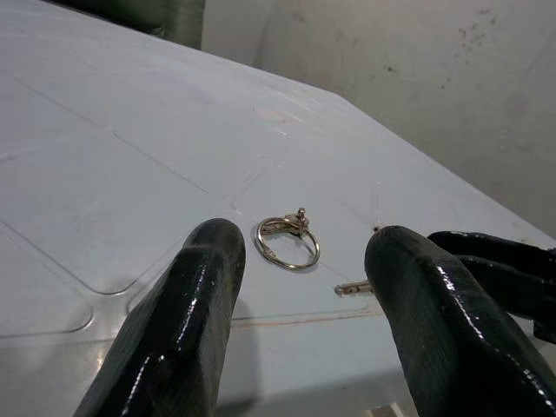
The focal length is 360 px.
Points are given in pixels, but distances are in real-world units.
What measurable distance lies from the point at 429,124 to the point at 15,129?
3.037 ft

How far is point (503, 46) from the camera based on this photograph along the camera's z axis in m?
0.840

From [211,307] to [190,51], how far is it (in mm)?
741

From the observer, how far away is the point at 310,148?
0.437m

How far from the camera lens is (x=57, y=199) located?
0.183m

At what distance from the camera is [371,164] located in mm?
487

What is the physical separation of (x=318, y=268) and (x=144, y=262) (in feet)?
0.335

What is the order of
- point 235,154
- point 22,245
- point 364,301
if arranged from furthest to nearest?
point 235,154 → point 364,301 → point 22,245

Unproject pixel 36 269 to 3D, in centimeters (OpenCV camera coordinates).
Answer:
(-10.0, 2.6, 14.1)

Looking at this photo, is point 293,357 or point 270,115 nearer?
point 293,357

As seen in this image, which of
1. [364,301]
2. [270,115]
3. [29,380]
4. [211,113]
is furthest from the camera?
[270,115]

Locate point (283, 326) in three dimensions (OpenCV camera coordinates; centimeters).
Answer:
(0.0, 5.7, 16.7)

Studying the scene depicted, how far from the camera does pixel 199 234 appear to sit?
0.091m

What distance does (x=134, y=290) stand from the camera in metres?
0.151

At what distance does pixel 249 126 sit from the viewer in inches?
16.65

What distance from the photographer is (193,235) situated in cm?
9.4

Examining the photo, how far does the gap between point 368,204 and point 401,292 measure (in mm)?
271

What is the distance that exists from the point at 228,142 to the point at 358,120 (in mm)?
502

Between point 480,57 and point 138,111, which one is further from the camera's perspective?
point 480,57

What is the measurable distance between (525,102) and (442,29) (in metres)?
0.294

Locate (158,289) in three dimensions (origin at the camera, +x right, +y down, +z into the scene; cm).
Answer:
(-2.4, 1.6, 6.9)

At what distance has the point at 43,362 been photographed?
4.46 inches

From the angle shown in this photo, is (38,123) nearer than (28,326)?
No
